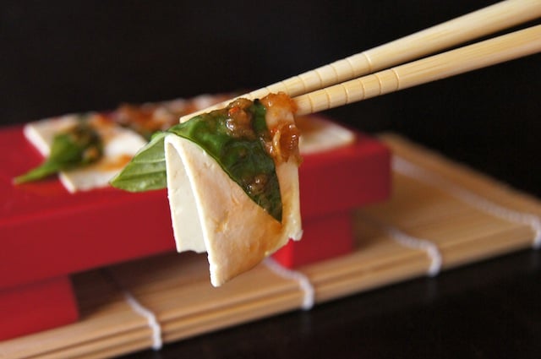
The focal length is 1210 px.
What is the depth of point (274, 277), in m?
0.447
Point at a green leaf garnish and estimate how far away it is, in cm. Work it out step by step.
Pixel: (221, 149)
Opposite edges: (134, 156), (273, 160)
Size in the image = sqrt((273 - 134)^2 + (160 - 156)^2) = 139 px
Real size ≈ 3.9 cm
Depth = focal length * real size / size in the image = 1210 * 3.9 / 139 = 33.9 cm
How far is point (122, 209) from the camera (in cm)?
40.8
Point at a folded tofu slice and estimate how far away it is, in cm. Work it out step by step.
Pixel: (226, 212)
Opposite edges: (166, 168), (276, 249)
Size in the image = sqrt((276 - 166)^2 + (249 - 168)^2) = 137 px
Real size ≈ 3.8 cm
Depth = focal length * real size / size in the image = 1210 * 3.8 / 137 = 33.6 cm
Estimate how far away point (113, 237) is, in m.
0.409
